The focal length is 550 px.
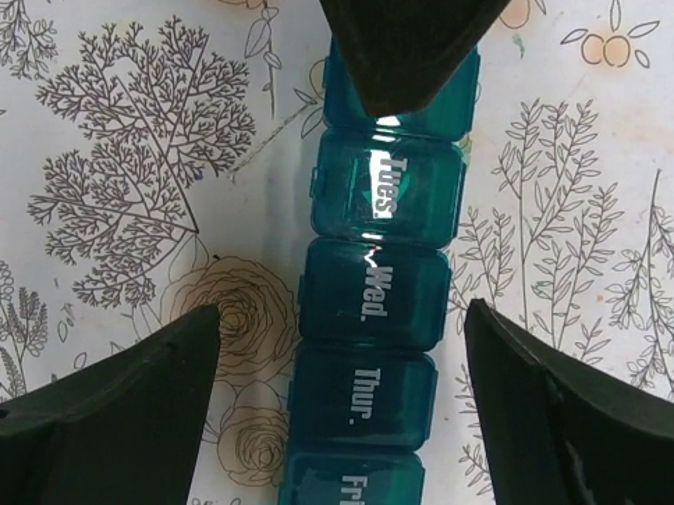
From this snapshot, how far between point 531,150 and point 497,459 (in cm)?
9.5

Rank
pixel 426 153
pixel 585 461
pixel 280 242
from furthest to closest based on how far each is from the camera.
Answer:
pixel 280 242
pixel 426 153
pixel 585 461

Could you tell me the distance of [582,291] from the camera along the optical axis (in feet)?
0.58

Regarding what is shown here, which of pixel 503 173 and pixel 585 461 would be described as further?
pixel 503 173

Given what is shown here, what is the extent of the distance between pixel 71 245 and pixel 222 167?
0.161ft

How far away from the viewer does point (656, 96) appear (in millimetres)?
171

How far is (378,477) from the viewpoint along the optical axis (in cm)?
14.9

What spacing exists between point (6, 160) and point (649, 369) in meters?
0.21

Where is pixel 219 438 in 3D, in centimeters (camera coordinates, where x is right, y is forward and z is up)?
(-3.6, 17.0, -5.8)

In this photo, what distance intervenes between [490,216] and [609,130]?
0.155 ft

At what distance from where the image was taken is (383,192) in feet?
0.47

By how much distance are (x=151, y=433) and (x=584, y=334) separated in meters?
0.14

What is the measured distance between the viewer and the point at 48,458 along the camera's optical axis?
66mm

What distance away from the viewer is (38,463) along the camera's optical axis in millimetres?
64

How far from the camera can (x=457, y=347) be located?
6.85 inches

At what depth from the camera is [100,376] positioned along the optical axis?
9.5 centimetres

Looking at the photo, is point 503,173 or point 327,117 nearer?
point 327,117

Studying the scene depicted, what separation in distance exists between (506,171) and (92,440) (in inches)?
5.39

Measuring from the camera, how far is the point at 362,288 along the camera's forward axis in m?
0.14

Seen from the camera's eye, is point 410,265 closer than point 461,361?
Yes

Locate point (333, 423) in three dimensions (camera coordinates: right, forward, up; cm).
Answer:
(-0.1, 14.7, -4.6)

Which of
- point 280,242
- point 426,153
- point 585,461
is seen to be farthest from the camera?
point 280,242

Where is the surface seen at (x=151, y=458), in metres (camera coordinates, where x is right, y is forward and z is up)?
(-0.033, 0.099, -0.037)
